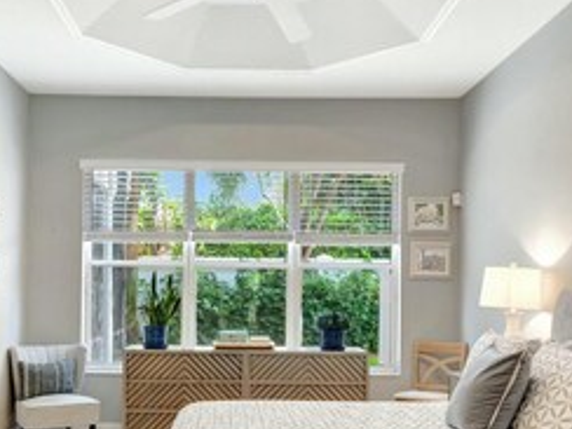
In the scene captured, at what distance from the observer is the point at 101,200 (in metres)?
5.80

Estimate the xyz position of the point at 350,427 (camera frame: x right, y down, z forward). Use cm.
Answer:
(27, 89, 289)

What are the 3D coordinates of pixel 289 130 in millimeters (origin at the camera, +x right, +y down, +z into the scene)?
(16, -654, 5841)

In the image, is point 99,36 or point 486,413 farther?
point 99,36

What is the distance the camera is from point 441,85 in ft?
18.3

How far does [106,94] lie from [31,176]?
89 centimetres

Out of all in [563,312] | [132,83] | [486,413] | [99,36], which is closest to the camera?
[486,413]

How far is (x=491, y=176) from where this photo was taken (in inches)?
202

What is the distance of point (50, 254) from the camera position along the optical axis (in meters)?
5.67

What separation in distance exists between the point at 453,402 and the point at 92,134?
389 cm

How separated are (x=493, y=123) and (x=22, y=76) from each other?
3.42 m

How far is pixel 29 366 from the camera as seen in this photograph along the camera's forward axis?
4.99 m

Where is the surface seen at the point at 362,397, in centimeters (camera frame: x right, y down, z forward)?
(56, 136, 518)

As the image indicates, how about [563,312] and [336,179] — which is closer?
[563,312]

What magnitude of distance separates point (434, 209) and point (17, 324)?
3.43m

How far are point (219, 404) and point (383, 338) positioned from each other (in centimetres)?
263

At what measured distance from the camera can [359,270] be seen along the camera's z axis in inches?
231

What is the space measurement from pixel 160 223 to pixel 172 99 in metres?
0.99

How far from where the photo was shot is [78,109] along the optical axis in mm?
5775

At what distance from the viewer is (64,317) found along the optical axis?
18.4 ft

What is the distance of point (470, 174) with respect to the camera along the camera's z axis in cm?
560

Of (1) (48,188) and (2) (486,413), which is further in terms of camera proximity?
(1) (48,188)

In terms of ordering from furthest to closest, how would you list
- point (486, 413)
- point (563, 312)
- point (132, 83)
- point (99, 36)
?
point (132, 83) > point (99, 36) > point (563, 312) > point (486, 413)
